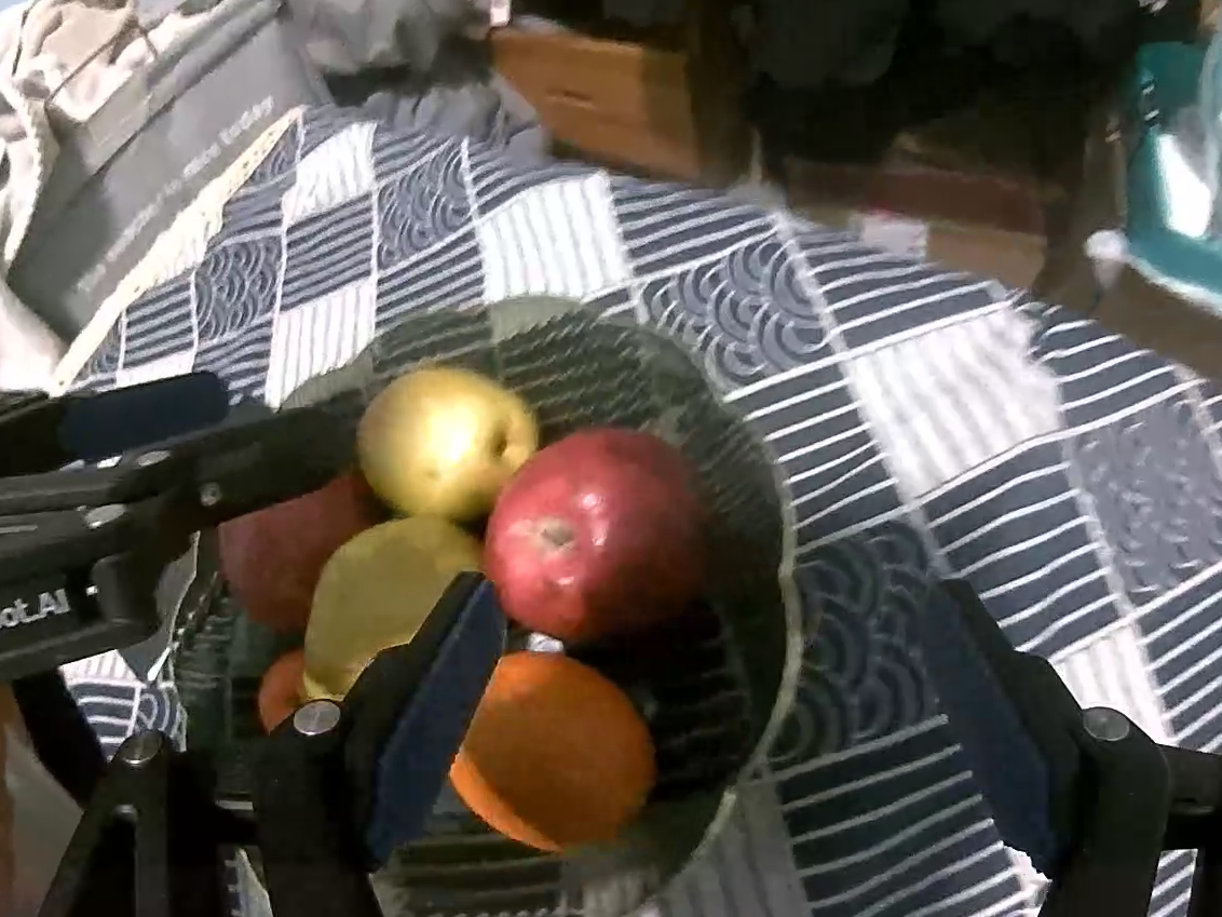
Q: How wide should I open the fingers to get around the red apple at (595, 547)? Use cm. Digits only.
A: 6.7
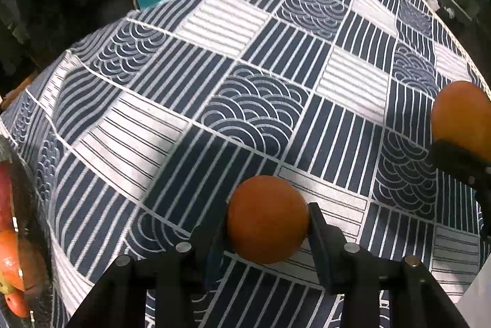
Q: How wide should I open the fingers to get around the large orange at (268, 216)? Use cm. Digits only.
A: 3.8
